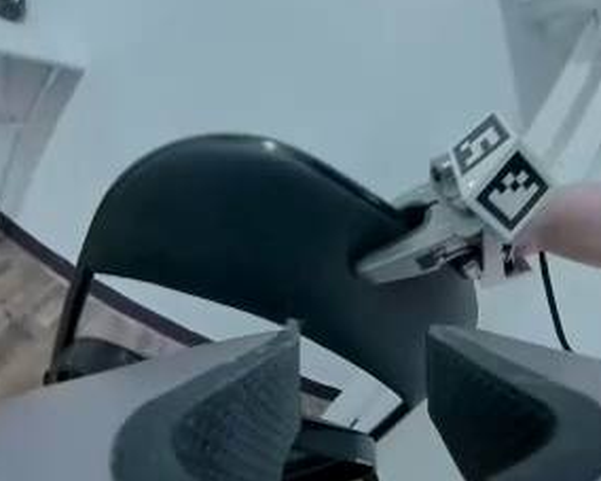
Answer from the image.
The chair @ (240, 236) and the spot at (381, 100): which is further from the camera? The spot at (381, 100).
Let me know the depth of the spot at (111, 64). Answer in inches. Around 38.2 in.
Am I right that the spot at (240, 11) is closer to the camera than the spot at (506, 159), or not? True or false? False.
Can you tell if the spot at (106, 49) is more than 20 in away from the camera? True or false? True.
Could you estimate how far the spot at (185, 149) is from the camera, in inches? Around 10.5 in.
depth of the spot at (443, 312)
Answer in inches. Around 13.4 in.
What's the as-the-crow-flies distance from the chair @ (240, 236) to the spot at (506, 159), in inches? Around 9.4 in.
